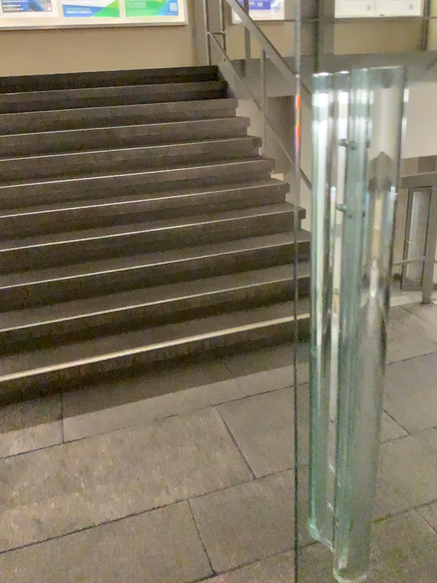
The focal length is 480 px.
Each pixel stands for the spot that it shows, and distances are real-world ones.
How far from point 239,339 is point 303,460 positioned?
1.11 m

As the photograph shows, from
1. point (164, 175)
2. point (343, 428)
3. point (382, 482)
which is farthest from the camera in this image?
point (164, 175)

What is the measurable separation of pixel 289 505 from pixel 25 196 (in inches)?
114

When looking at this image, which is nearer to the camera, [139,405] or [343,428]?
[343,428]

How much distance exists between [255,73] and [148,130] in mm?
1102

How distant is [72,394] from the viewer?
2.70 metres

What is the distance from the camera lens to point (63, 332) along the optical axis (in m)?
2.98

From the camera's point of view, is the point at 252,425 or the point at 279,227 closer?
the point at 252,425

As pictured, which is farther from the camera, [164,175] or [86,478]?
[164,175]

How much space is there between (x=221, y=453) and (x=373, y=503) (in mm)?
678

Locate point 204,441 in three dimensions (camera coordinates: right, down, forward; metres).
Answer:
(-0.06, 0.74, 2.28)

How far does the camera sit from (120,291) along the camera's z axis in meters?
3.21

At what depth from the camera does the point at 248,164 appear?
4277mm

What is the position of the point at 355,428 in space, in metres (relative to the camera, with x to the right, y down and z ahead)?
(0.30, 0.31, 1.06)

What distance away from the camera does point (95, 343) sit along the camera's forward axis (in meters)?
2.91

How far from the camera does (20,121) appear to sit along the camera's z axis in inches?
166

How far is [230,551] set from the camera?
171cm

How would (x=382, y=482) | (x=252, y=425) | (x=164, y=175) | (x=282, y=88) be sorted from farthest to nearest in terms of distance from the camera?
(x=282, y=88)
(x=164, y=175)
(x=252, y=425)
(x=382, y=482)

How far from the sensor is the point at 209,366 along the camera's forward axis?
288 centimetres

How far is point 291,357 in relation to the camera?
2.92 m

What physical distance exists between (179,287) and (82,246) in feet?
2.55

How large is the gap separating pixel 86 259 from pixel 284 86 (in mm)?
2355

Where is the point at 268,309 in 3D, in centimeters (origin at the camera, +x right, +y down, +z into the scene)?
(34, 16, 321)
